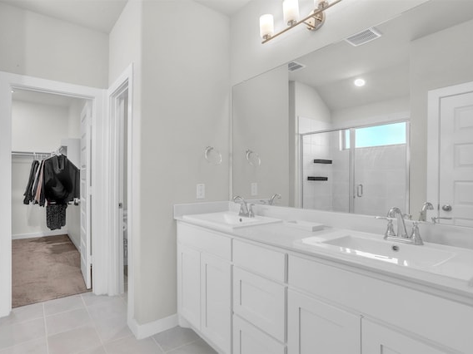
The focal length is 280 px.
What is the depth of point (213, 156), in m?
2.428
